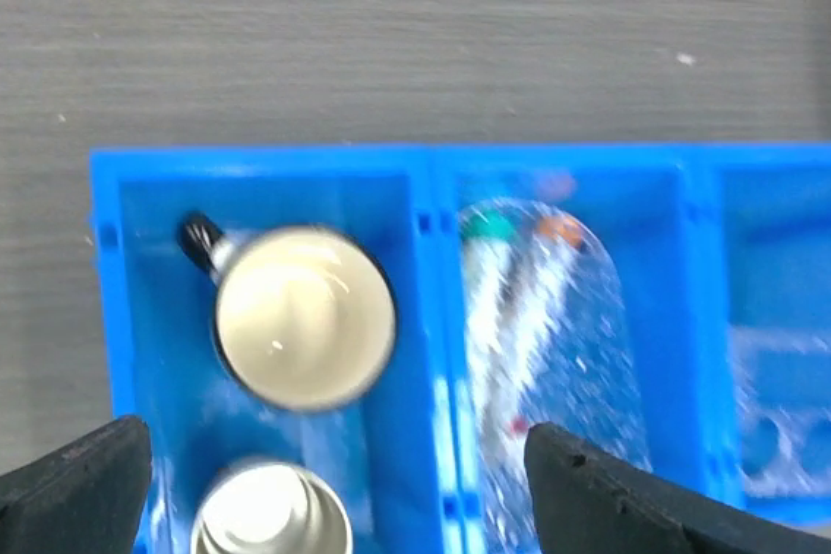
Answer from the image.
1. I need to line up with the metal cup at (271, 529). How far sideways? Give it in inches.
I'd say 1.5 inches left.
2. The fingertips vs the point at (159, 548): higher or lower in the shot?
In the shot, the fingertips appear higher than the point at (159, 548).
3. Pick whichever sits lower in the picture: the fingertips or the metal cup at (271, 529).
In the picture, the metal cup at (271, 529) appears lower than the fingertips.
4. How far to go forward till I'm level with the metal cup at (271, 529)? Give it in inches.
Something like 2.7 inches.
